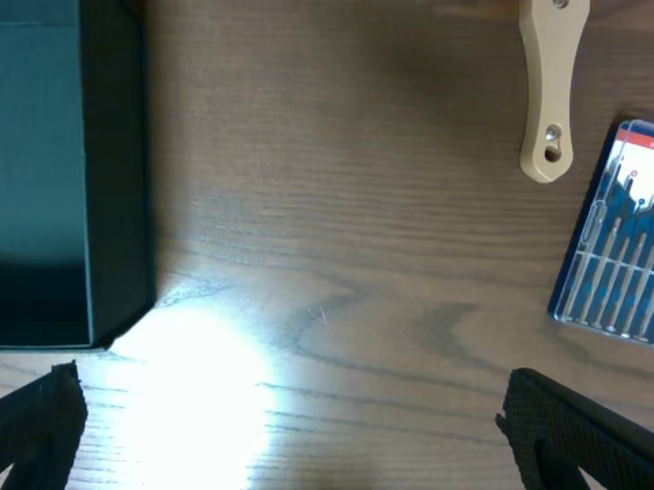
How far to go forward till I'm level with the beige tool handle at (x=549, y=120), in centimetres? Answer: 20 centimetres
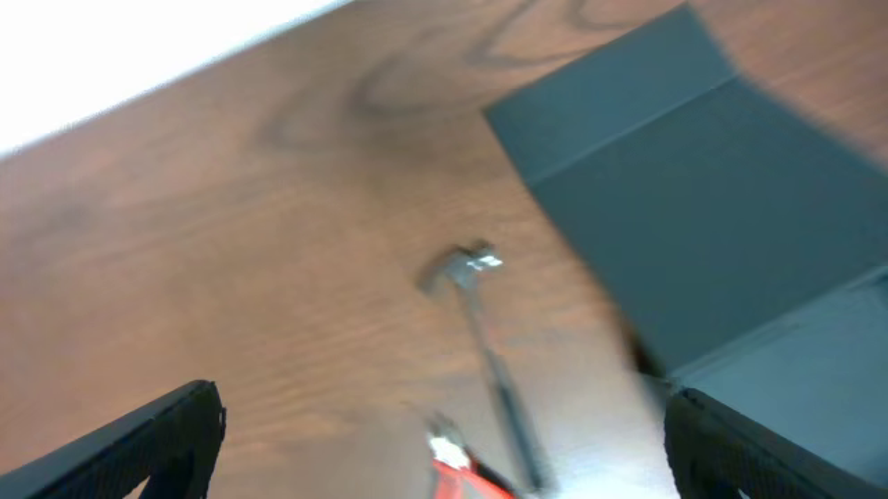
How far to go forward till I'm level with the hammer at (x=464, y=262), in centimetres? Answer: 25 centimetres
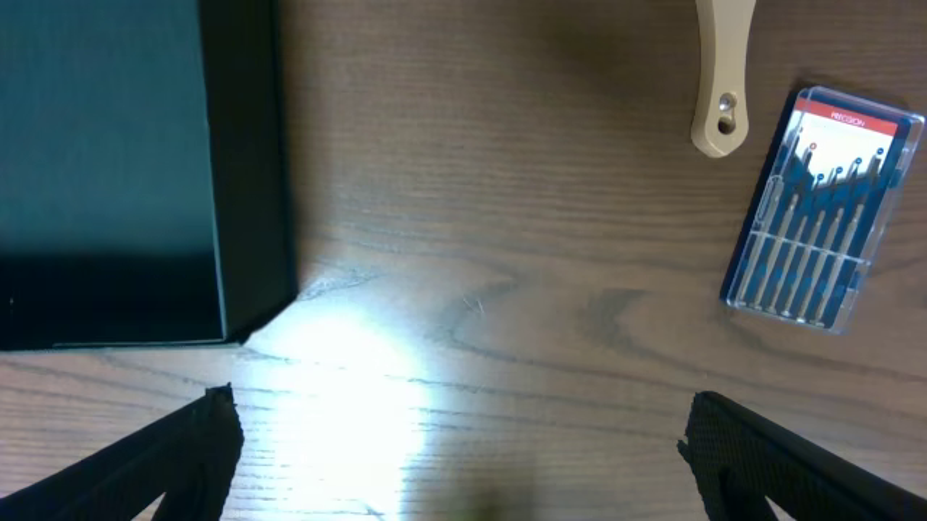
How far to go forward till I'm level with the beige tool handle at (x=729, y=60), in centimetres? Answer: 20 centimetres
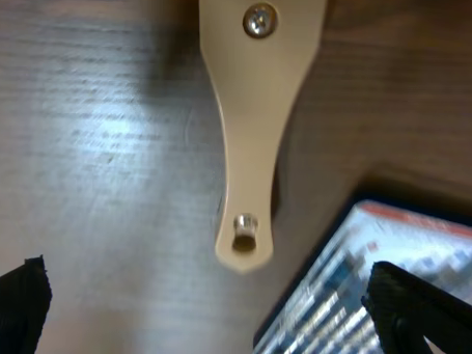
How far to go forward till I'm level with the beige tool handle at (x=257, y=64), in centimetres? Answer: 3 centimetres
